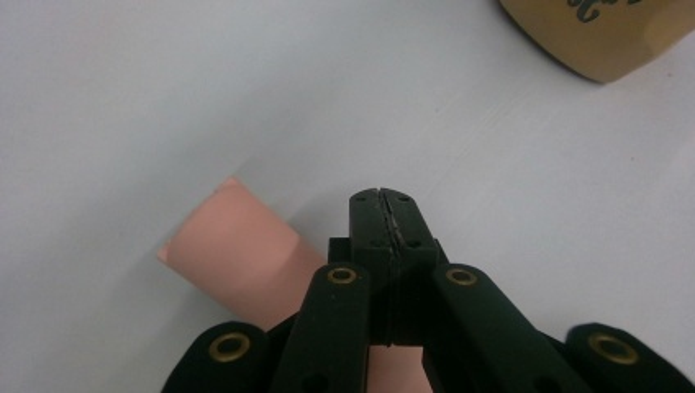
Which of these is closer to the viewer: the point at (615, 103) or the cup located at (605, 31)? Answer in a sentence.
The cup located at (605, 31) is in front.
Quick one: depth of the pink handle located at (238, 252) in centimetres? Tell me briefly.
10.5 cm, roughly.
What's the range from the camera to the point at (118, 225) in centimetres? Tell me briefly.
Close to 12.9 cm.
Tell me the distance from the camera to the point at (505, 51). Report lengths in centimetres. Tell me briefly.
15.6 cm from the camera.
